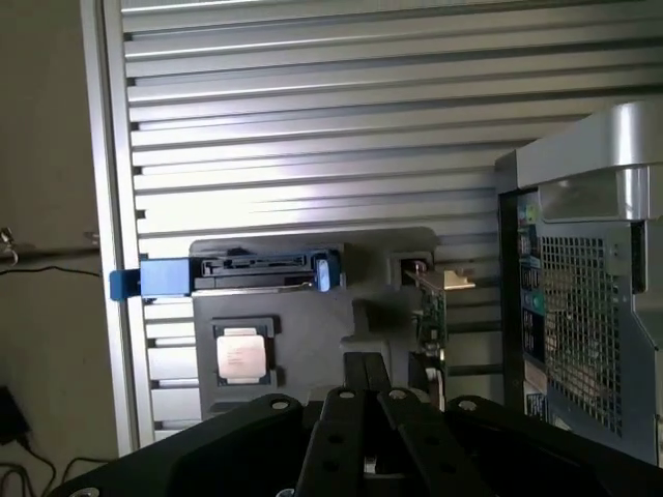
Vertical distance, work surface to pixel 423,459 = 288 millimetres
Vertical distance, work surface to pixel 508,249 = 16 millimetres
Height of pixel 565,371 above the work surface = 83 millimetres
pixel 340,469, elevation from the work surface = 292 millimetres
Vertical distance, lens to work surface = 364 millimetres
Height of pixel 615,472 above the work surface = 287 millimetres
